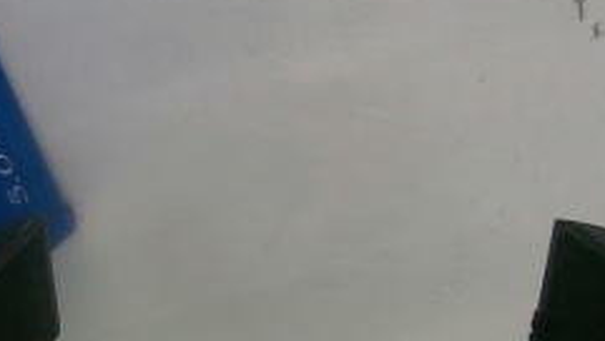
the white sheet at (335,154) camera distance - 20cm.
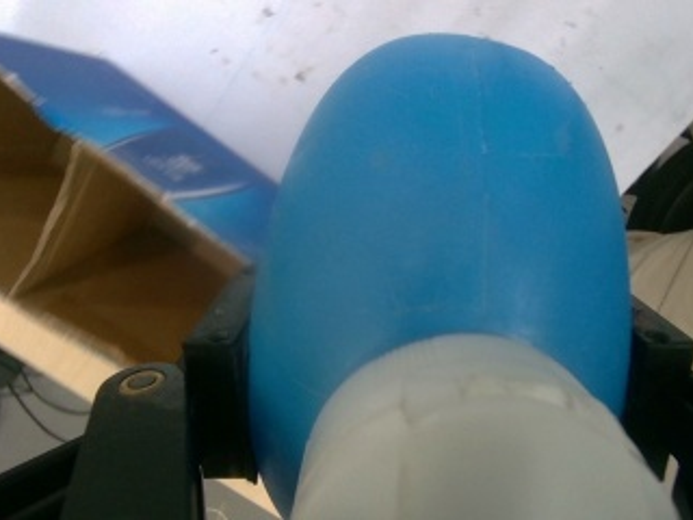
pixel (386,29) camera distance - 35cm.
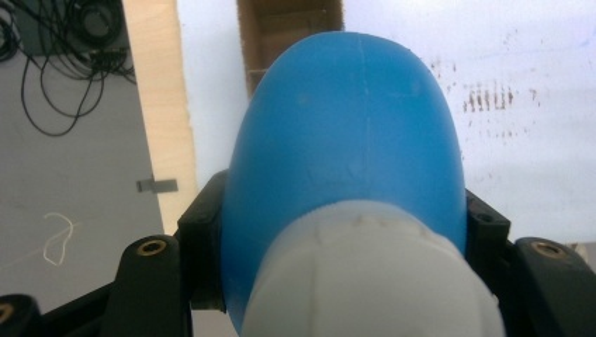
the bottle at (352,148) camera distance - 7cm.
